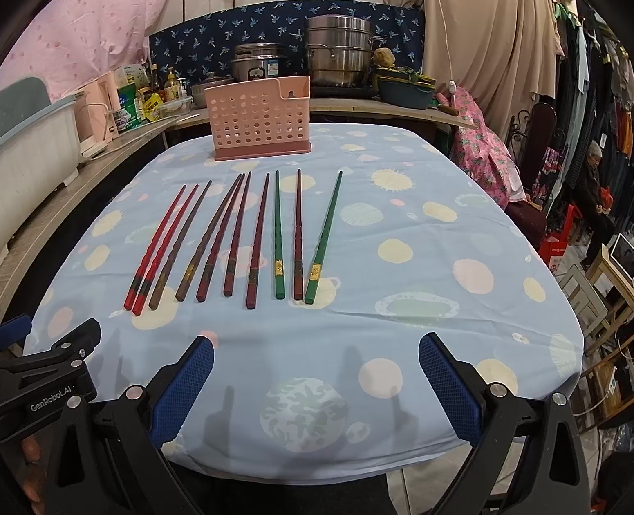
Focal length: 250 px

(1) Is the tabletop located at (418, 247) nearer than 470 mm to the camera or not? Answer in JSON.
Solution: {"estimate": true}
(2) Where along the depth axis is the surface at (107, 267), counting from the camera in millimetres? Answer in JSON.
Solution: {"estimate_mm": 231}
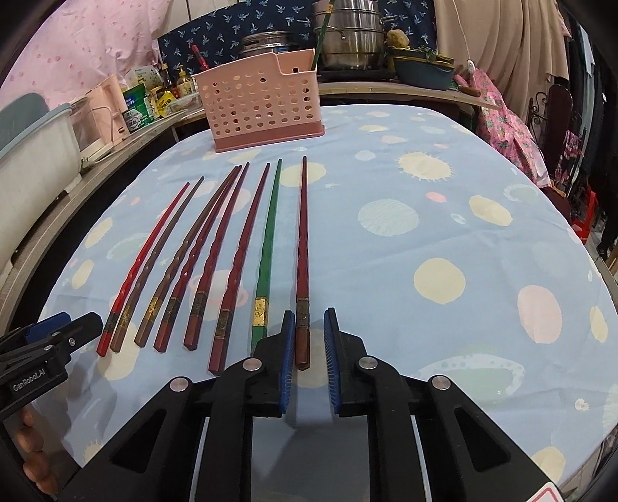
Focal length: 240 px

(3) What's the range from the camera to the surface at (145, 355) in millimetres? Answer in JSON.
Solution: {"estimate_mm": 124}
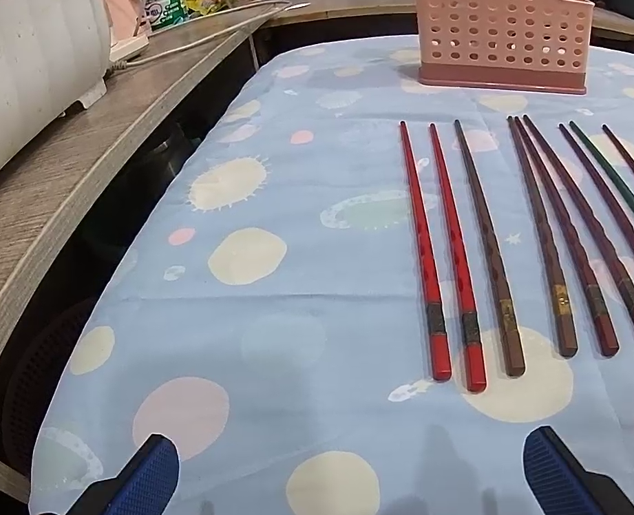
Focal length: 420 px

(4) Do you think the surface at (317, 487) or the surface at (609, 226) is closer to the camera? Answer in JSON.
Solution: {"estimate": "surface at (317, 487)"}
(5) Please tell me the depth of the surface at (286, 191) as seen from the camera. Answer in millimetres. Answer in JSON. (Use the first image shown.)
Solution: {"estimate_mm": 330}
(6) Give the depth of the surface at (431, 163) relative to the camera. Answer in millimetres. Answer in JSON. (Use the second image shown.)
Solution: {"estimate_mm": 236}
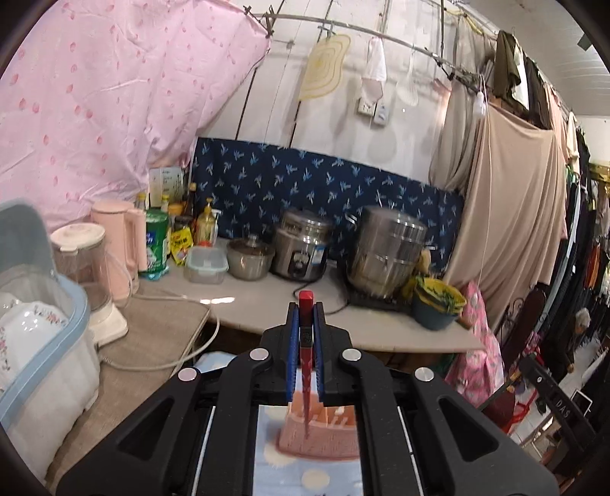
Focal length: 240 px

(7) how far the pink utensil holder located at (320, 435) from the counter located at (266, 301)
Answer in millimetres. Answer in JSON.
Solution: {"estimate_mm": 518}
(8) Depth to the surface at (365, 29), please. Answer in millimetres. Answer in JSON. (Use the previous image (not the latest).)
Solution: {"estimate_mm": 694}
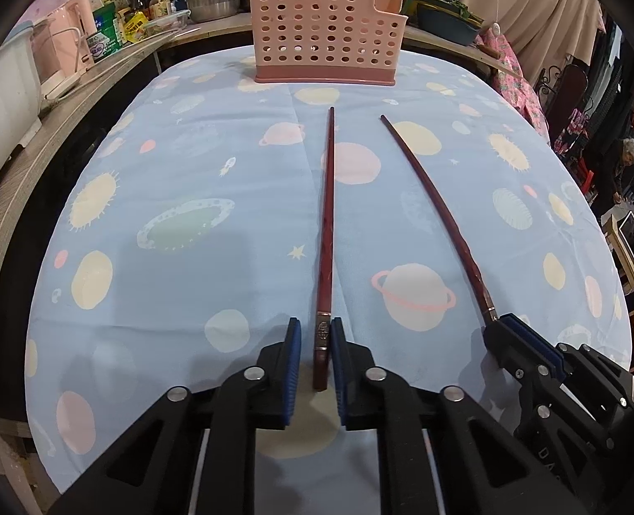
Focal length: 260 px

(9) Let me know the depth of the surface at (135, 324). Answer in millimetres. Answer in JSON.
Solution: {"estimate_mm": 122}
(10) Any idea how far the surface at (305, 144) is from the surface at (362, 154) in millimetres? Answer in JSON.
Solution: {"estimate_mm": 48}
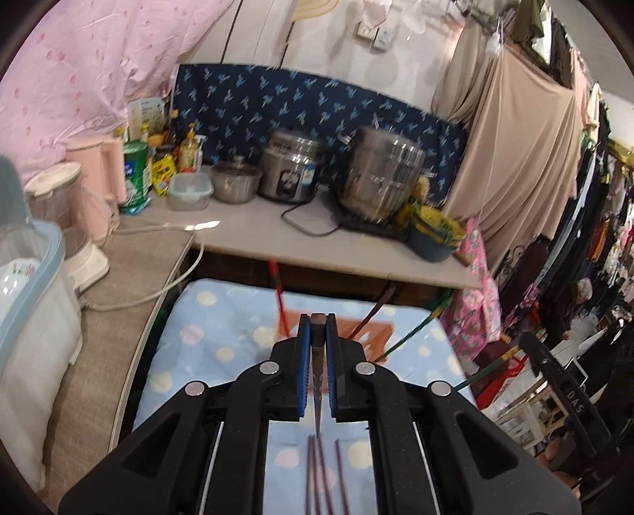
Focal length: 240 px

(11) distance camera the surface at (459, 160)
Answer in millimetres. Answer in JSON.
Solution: {"estimate_mm": 1041}
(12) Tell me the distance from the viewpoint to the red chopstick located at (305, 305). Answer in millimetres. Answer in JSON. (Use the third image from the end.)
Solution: {"estimate_mm": 119}
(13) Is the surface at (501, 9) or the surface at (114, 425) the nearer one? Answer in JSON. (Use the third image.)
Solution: {"estimate": "surface at (114, 425)"}
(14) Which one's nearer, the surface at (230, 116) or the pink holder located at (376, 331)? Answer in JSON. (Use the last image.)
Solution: {"estimate": "pink holder located at (376, 331)"}
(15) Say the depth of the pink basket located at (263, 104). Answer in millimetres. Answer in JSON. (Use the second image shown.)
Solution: {"estimate_mm": 296}
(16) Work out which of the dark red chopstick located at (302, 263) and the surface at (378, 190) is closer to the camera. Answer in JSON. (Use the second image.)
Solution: {"estimate": "dark red chopstick located at (302, 263)"}
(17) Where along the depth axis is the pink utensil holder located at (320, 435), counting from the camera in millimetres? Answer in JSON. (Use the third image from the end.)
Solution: {"estimate_mm": 276}
